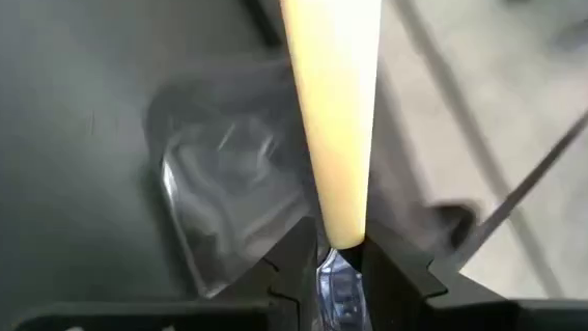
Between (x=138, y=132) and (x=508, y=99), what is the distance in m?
2.025

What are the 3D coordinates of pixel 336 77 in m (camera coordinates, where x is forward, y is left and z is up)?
(0.065, -0.008, 0.017)

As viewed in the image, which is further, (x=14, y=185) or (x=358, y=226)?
(x=14, y=185)

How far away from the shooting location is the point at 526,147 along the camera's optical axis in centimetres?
175.5

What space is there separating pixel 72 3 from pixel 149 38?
1.84 inches

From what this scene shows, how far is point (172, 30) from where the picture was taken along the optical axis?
0.782ft

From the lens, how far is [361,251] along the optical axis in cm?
9.9

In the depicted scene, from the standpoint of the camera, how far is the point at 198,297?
211mm

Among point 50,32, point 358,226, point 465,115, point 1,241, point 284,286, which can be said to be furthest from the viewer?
point 465,115

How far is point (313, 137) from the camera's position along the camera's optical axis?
0.076 meters

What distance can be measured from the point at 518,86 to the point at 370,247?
217.7 cm

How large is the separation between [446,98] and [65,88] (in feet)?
5.266

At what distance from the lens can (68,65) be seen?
8.18 inches

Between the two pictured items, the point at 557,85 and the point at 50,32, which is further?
the point at 557,85

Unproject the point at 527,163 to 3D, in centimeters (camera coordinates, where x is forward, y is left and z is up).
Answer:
(173.3, -124.6, 1.0)

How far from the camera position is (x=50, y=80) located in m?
0.202

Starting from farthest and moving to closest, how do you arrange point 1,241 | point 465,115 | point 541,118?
point 541,118
point 465,115
point 1,241

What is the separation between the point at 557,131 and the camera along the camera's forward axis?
6.292ft

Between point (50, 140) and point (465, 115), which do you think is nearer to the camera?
point (50, 140)

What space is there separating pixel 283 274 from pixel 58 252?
177mm

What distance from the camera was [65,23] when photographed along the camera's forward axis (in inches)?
8.33

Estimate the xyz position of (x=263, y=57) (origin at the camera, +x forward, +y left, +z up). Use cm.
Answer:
(26.4, 2.3, 8.4)

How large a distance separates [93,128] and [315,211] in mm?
156
